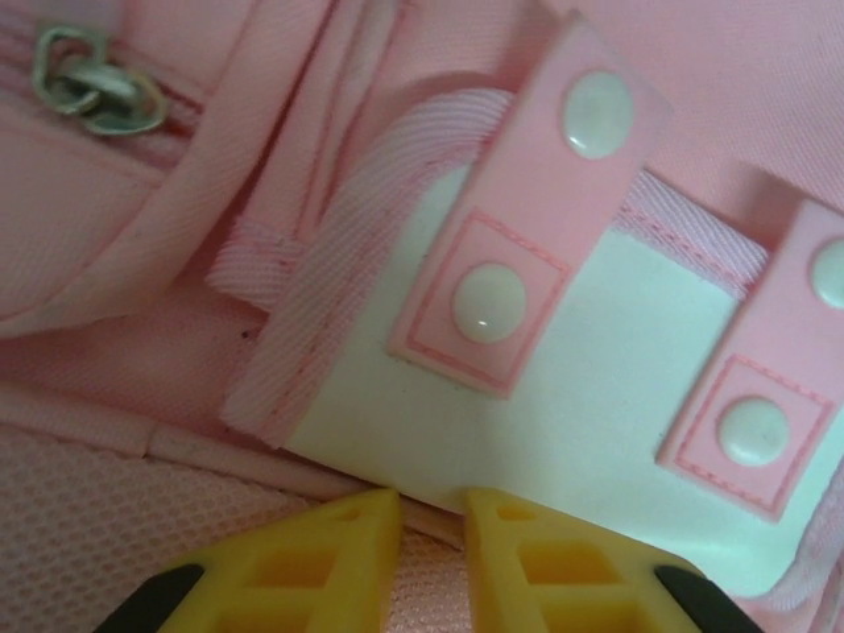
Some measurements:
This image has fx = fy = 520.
Would the pink backpack at [429, 249] remain out ahead of the end effector after it moves 28 millimeters forward? -> No
How do I reposition the tool tip sideways and up or down so it's aimed at the pink backpack at [429, 249]? Report lengths in mm. -> Right by 0 millimeters; up by 44 millimeters
